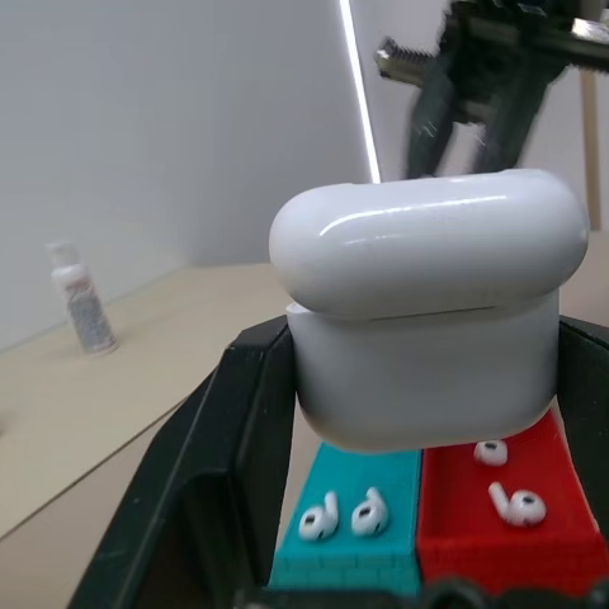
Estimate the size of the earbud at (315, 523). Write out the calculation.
True span ≈ 2.2 cm
Opposite edges: (301, 536), (337, 507)
Apparent span = √((337 − 301)² + (536 − 507)²) = 46 px
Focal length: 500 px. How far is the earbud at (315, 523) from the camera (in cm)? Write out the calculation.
Depth = focal length × true span ÷ apparent span = 500 × 2.2 ÷ 46 = 23.9 cm
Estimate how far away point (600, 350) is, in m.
0.079
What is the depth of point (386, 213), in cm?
7.7
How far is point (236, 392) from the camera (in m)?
0.070
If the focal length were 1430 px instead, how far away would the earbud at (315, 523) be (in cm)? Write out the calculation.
Depth = focal length × true span ÷ apparent span = 1430 × 2.2 ÷ 46 = 68.4 cm
